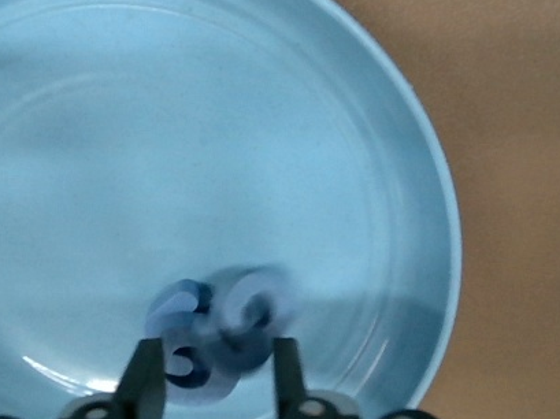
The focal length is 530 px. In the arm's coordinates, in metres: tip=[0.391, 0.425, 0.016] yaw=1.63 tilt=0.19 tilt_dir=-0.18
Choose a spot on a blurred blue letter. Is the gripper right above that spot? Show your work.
Blurred blue letter: at (222, 327)
Where the gripper would land: (217, 364)
Error right in the image ≈ 0.002 m
Error up in the image ≈ 0.010 m
Image right, in the arm's axes = (cos(yaw), sin(yaw)) = (cos(1.63), sin(1.63)) = (-0.059, 0.998)
Image up, in the arm's axes = (-sin(yaw), cos(yaw)) = (-0.998, -0.059)
Move = error right * image right + error up * image up = 0.002 * (-0.059, 0.998) + 0.010 * (-0.998, -0.059) = (-0.010, 0.001) m
Goal = tip + move = (0.391, 0.425) + (-0.010, 0.001) = (0.381, 0.426) m
Distance to move = sqrt((-0.010)^2 + 0.001^2) = 0.010 m
Lined up (within 0.02 m)? 0.010 < 0.02, so yes
